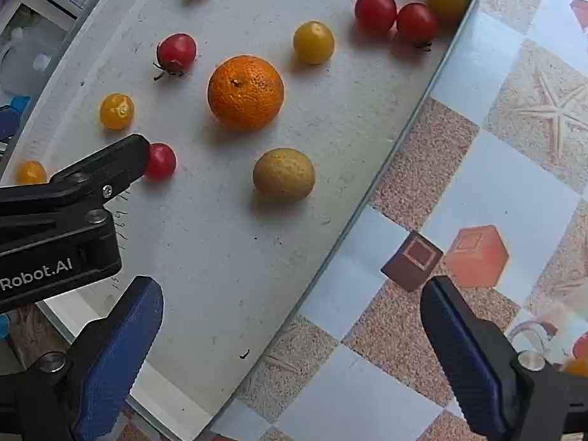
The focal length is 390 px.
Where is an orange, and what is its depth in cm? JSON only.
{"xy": [245, 93], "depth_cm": 17.3}
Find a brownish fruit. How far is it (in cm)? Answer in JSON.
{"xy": [282, 174], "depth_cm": 17.2}
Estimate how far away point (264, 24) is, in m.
0.21
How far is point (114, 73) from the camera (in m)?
0.23
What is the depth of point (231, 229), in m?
0.20
